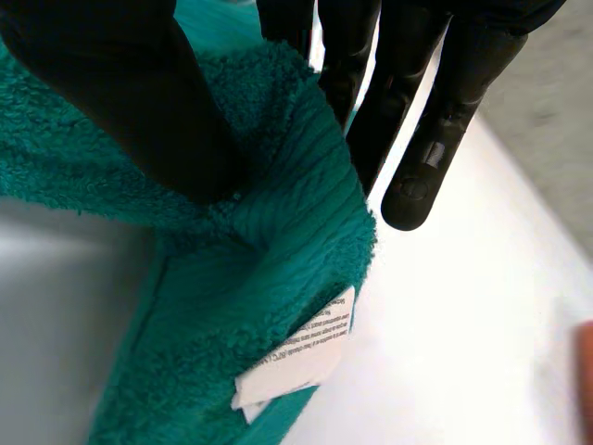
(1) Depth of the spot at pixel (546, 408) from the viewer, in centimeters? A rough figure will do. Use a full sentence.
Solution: In camera coordinates, the spot at pixel (546, 408) has a depth of 28 cm.
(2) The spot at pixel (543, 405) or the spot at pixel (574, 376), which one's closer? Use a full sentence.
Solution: Of the spot at pixel (574, 376) and the spot at pixel (543, 405), the shallower in depth is the spot at pixel (543, 405).
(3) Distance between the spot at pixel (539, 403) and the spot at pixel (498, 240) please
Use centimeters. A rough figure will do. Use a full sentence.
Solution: The real-world distance between the spot at pixel (539, 403) and the spot at pixel (498, 240) is approximately 17 cm.
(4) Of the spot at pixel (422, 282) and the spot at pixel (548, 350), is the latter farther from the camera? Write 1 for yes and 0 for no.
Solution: 1
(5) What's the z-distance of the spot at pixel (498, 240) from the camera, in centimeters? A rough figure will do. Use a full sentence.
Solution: In camera coordinates, the spot at pixel (498, 240) has a depth of 39 cm.
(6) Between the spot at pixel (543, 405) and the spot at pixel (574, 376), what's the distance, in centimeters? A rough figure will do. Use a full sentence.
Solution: Going straight from the spot at pixel (543, 405) to the spot at pixel (574, 376) covers 9 cm.
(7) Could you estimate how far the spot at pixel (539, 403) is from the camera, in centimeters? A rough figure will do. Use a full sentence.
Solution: The estimated depth of the spot at pixel (539, 403) from the camera is 27 cm.
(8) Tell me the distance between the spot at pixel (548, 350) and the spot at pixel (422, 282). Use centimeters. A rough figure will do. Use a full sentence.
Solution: The distance from the spot at pixel (548, 350) to the spot at pixel (422, 282) is 17 cm.
